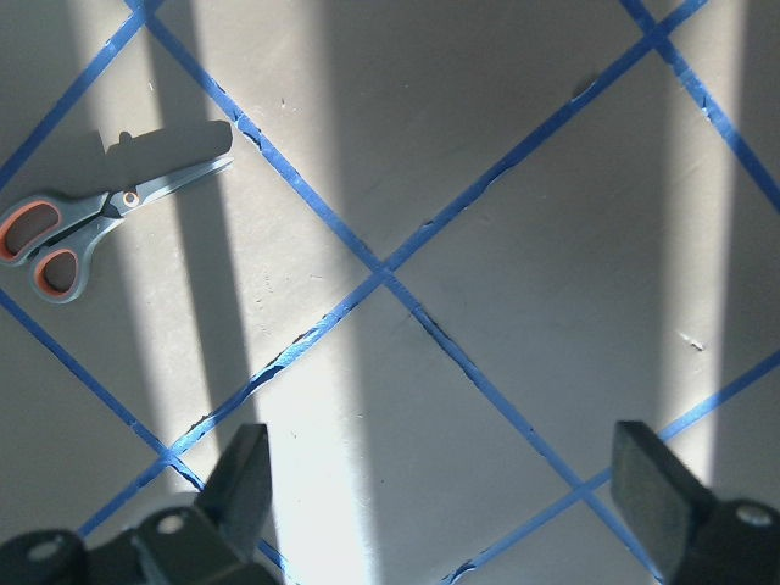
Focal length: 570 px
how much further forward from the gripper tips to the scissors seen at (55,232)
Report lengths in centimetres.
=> 25.3
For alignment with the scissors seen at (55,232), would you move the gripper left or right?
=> left
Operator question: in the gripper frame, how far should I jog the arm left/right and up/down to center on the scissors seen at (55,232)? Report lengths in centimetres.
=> left 26.4, up 2.9
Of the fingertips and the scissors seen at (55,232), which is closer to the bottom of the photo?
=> the fingertips
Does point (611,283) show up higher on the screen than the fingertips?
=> yes
